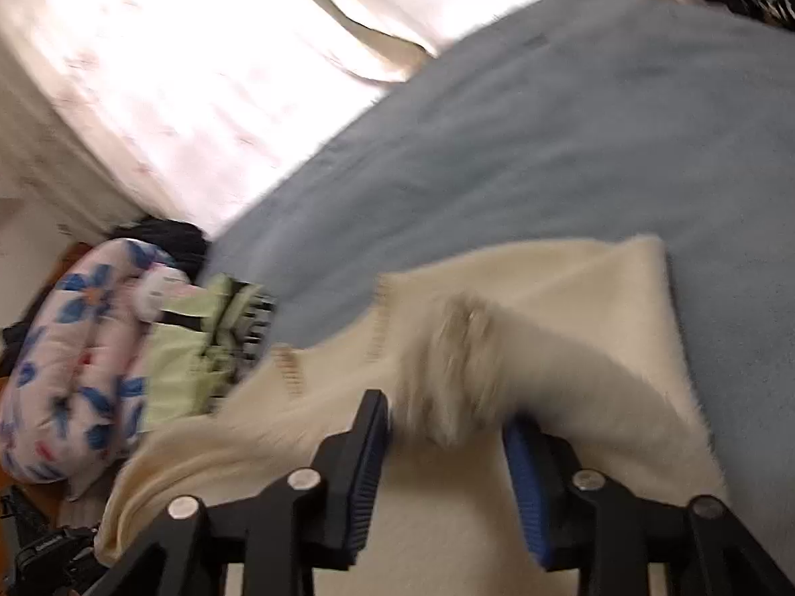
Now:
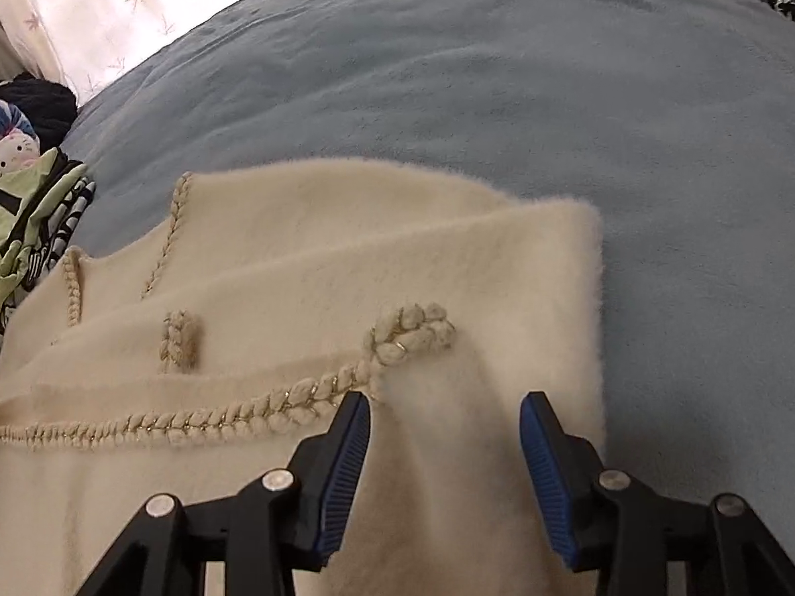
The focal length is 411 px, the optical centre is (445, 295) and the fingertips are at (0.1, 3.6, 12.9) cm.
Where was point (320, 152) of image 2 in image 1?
[482, 244]
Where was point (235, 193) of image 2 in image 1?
[429, 281]
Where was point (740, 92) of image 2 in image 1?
[741, 121]
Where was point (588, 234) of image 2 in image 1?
[658, 256]
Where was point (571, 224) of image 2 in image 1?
[646, 252]
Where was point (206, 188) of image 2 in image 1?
[403, 281]
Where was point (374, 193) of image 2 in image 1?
[530, 262]
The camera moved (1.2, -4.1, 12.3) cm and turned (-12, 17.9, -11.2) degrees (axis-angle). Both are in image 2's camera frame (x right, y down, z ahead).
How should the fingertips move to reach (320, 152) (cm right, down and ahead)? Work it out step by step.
In image 1: (482, 244)
Lens distortion: too large to triangulate
Depth by eye ≈ 25.1 cm
Right of the camera ≈ -8.3 cm
Down from the camera ≈ -9.5 cm
From the fingertips = (right, down, depth) − fingertips = (-8.3, -9.5, 25.1) − (0.1, 3.6, 12.9) = (-8.4, -13.1, 12.2) cm
Is that point where the fingertips would close? no
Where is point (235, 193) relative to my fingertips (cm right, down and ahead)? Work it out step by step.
In image 1: (429, 281)
Lens distortion: too large to triangulate
Depth by eye ≈ 22.9 cm
Right of the camera ≈ -13.2 cm
Down from the camera ≈ -6.5 cm
From the fingertips = (right, down, depth) − fingertips = (-13.2, -6.5, 22.9) − (0.1, 3.6, 12.9) = (-13.3, -10.1, 10.0) cm
Is that point where the fingertips would close? no
